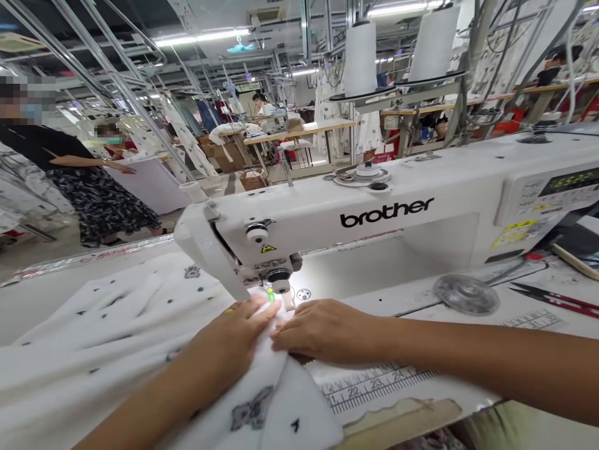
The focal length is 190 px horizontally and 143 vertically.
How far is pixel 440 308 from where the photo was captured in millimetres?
254

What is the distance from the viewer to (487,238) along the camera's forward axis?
0.239 metres

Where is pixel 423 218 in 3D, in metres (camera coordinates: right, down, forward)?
(0.123, -0.008, 0.187)

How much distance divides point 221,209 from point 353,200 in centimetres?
11.6

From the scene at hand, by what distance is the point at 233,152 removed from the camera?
3.320 m

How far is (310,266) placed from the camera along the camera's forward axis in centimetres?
35.2

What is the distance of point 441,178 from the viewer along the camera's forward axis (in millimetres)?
171

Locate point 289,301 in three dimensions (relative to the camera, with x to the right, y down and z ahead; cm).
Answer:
(-1.5, 15.5, 30.2)

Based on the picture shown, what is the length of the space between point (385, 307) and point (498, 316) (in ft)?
0.426

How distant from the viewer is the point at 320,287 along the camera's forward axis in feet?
1.027

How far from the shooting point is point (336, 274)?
1.071 feet

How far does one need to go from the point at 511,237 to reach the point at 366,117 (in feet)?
7.979

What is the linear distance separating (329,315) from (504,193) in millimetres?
238

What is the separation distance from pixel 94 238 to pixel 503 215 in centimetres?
242.4

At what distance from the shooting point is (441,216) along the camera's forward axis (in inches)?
7.43

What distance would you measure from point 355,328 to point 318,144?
2997 mm

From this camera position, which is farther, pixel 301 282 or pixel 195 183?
pixel 301 282

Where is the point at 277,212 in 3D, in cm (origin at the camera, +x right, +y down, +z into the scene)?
(-1.8, -1.4, 16.3)

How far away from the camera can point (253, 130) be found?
2.703 meters
